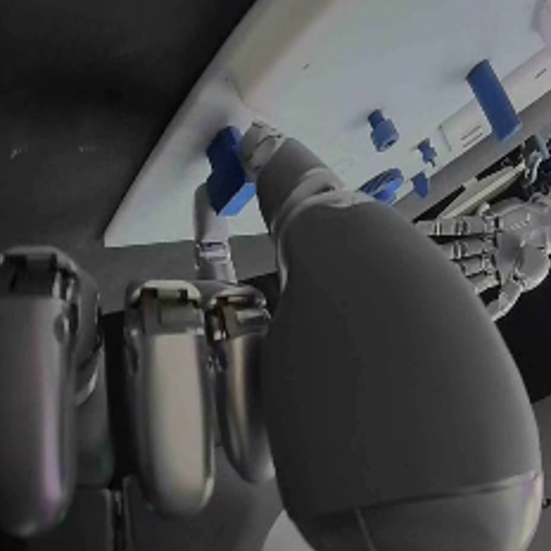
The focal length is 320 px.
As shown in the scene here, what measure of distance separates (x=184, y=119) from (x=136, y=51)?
0.03 m

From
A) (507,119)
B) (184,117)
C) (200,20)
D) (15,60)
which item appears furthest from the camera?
(507,119)

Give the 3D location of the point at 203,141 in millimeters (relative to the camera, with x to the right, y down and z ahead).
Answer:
(-31, -45, 128)

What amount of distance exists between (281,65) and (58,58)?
6.8cm

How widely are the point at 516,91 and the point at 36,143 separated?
13.69 inches

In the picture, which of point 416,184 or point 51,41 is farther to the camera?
point 416,184

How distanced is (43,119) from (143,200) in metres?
0.06

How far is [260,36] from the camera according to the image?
88mm

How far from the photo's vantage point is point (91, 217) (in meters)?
0.15

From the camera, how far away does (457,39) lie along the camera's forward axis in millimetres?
112

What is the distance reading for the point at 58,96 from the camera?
0.272 feet

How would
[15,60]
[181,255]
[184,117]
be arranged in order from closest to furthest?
[15,60], [184,117], [181,255]

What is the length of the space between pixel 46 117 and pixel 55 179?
3.0 centimetres

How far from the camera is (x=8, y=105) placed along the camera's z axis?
7.4 cm

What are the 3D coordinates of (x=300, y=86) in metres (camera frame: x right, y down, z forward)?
(0.008, -0.052, 0.102)

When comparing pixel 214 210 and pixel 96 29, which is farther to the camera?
pixel 214 210

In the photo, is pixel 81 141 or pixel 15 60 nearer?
pixel 15 60

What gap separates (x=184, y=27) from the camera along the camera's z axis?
3.39 inches

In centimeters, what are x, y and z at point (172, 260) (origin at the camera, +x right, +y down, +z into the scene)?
(-8.0, -0.9, 24.2)

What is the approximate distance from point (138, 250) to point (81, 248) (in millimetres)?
42

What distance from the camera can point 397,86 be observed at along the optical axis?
5.11 inches

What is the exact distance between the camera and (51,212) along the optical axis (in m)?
0.13

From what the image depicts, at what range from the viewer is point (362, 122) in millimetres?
147
